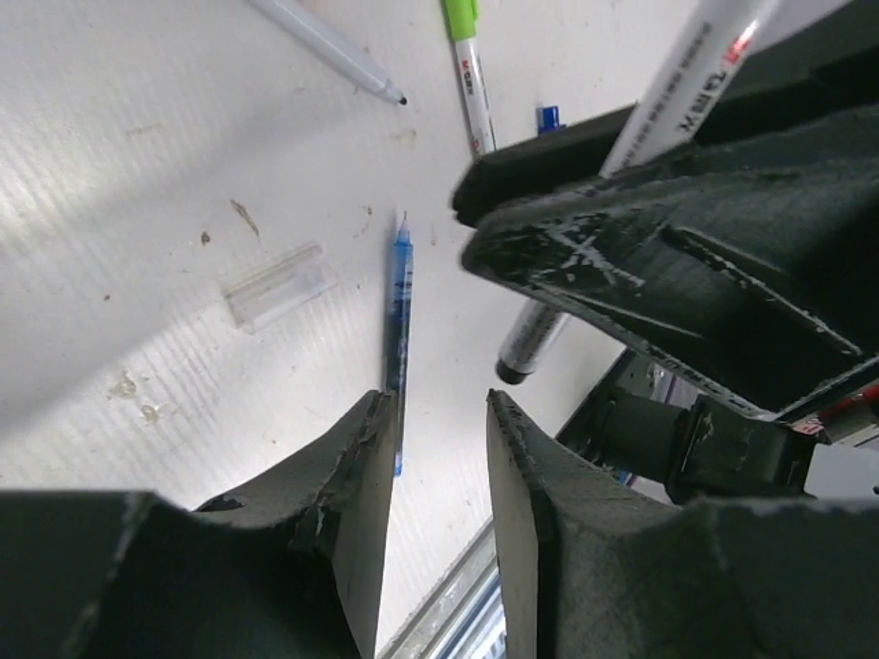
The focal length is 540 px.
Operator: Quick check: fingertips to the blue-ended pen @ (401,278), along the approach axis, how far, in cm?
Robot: 9.2 centimeters
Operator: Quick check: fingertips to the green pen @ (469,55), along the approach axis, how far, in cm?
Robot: 17.4 centimeters
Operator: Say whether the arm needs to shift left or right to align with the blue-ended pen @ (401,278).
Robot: left
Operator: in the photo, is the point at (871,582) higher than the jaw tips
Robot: no
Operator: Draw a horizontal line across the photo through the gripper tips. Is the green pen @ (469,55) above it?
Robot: yes
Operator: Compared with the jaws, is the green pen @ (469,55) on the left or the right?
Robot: right
